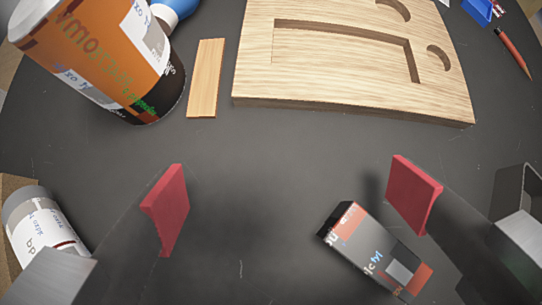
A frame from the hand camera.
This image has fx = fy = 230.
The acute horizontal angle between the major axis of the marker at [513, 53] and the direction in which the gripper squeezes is 56 deg.
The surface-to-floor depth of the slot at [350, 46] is 1.2 centimeters.
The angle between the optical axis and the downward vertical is 12 deg.
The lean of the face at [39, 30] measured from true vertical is 0 deg.
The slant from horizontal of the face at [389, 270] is 0 deg.
